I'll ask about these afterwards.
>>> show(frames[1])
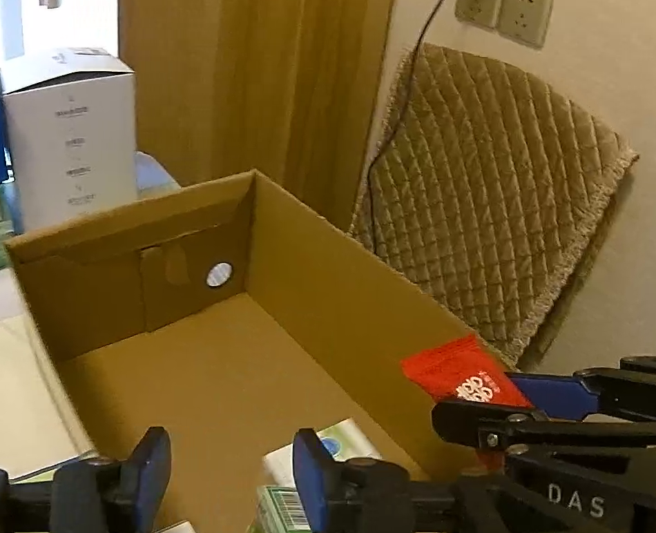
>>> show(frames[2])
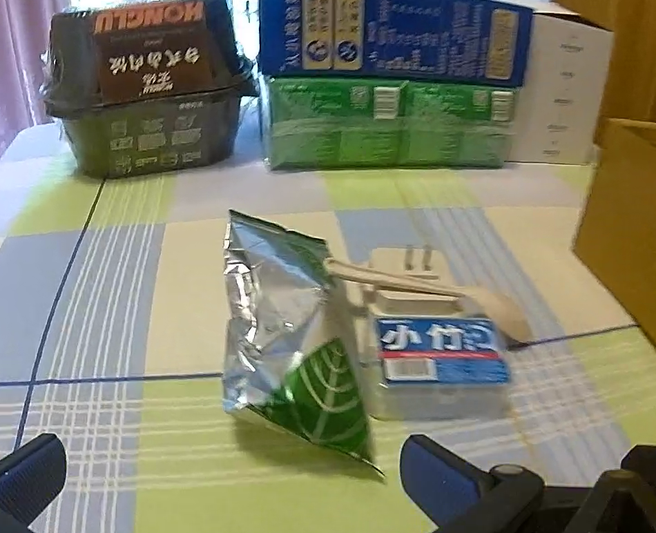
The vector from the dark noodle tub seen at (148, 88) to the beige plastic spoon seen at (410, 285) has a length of 28 cm.
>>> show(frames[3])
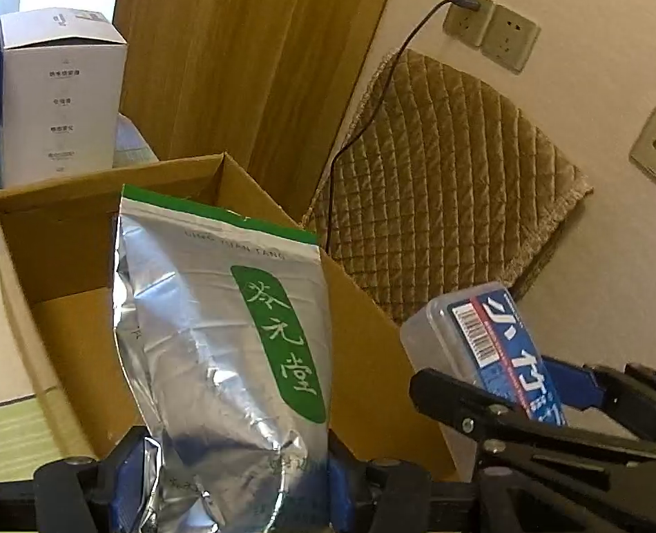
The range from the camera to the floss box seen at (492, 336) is 21 cm.
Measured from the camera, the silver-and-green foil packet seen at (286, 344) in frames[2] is 26 cm away.
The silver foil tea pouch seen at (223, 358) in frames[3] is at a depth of 13 cm.
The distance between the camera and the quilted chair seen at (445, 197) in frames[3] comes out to 80 cm.
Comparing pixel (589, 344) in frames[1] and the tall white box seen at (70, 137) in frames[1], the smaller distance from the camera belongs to the tall white box seen at (70, 137) in frames[1].
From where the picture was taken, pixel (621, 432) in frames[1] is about 13 cm away.
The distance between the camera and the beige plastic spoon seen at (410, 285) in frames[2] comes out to 32 cm.
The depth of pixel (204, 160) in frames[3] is 43 cm.
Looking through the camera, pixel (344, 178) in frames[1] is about 103 cm away.
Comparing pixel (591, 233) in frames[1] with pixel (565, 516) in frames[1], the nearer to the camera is pixel (565, 516) in frames[1].
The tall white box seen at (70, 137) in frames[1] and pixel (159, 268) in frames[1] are 18 cm apart.
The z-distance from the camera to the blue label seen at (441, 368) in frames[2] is 27 cm.
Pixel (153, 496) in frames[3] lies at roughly 11 cm from the camera.
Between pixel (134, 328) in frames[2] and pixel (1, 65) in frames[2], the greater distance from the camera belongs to pixel (1, 65) in frames[2].
